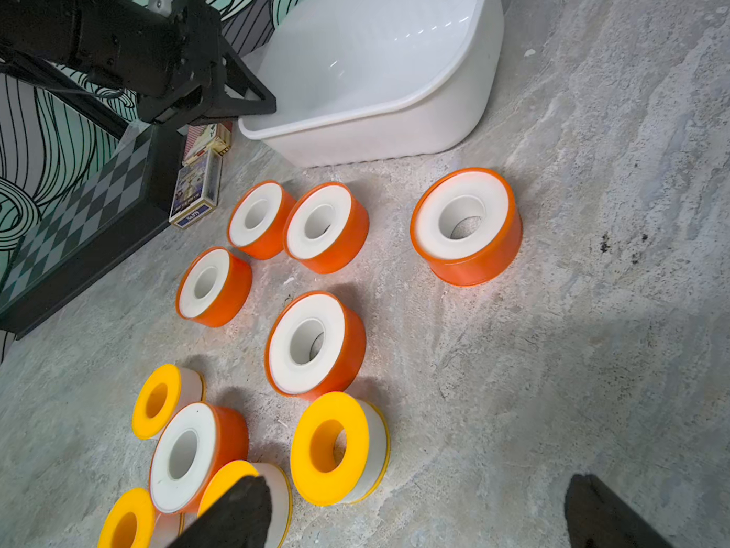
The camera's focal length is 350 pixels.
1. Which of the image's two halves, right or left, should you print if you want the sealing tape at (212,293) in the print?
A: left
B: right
A
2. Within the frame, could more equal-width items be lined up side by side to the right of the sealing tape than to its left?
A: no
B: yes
B
